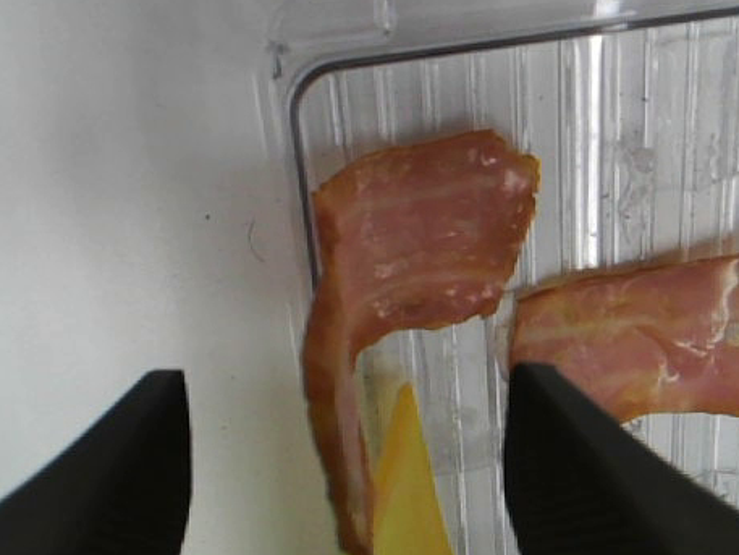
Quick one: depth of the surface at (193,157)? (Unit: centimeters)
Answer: around 18.1cm
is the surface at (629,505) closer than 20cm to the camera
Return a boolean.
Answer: true
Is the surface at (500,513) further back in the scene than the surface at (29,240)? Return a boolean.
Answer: true
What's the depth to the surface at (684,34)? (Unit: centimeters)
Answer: around 19.6cm
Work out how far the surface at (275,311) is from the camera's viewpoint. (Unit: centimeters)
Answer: around 20.0cm
